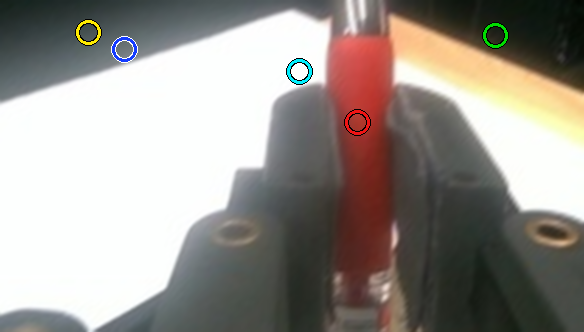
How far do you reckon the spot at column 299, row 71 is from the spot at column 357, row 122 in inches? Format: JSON {"answer_in": 14.6}
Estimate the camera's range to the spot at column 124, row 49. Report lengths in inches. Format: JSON {"answer_in": 45.8}
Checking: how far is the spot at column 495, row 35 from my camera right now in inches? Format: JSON {"answer_in": 56.0}
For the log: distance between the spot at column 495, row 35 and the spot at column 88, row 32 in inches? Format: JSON {"answer_in": 36.0}
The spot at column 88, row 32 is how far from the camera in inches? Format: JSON {"answer_in": 43.3}
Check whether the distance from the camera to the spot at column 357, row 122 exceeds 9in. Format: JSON {"answer": false}
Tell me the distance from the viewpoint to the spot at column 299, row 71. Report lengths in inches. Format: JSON {"answer_in": 18.3}
